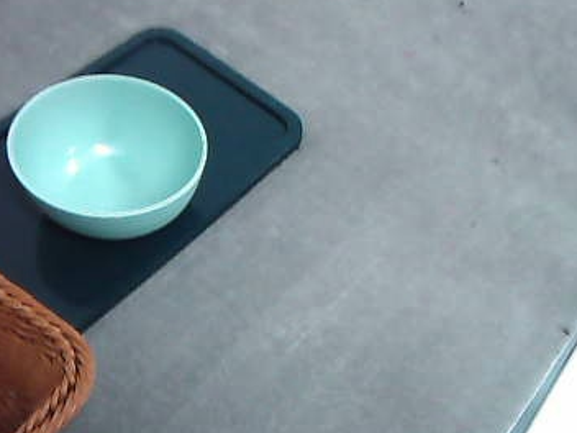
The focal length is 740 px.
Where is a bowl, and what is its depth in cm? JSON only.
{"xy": [109, 150], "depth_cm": 53.8}
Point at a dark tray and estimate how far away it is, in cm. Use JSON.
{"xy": [79, 276], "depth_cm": 48.6}
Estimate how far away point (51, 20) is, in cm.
61.1
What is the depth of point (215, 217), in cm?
53.3
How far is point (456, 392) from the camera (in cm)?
49.4
